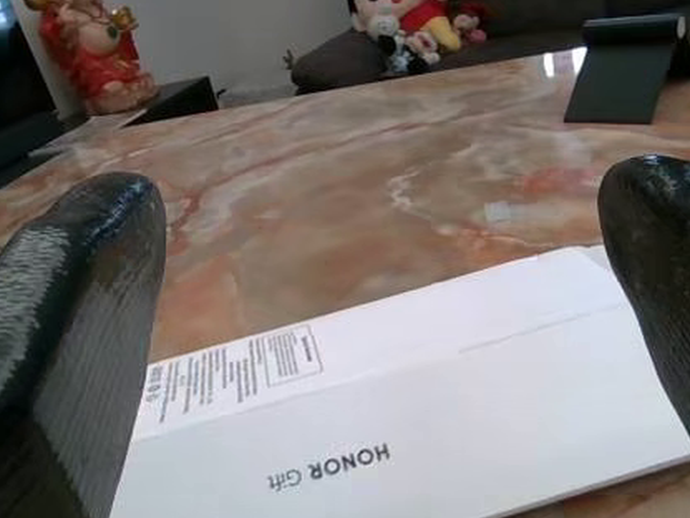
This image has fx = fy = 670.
Depth estimate for the point at (87, 203), please. Reply in plain English. Answer: Looking through the camera, the point at (87, 203) is about 80 mm away.
Depth estimate for the point at (238, 188), please. Reply in plain English. Answer: Looking through the camera, the point at (238, 188) is about 578 mm away.
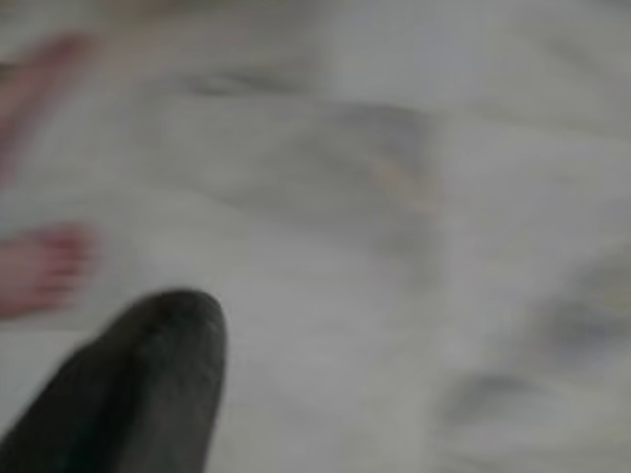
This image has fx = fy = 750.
Depth estimate for the point at (164, 142), please. Reply in plain English. Answer: Looking through the camera, the point at (164, 142) is about 922 mm away.
Depth estimate for the point at (173, 115), please. Reply in plain English. Answer: Looking through the camera, the point at (173, 115) is about 934 mm away.
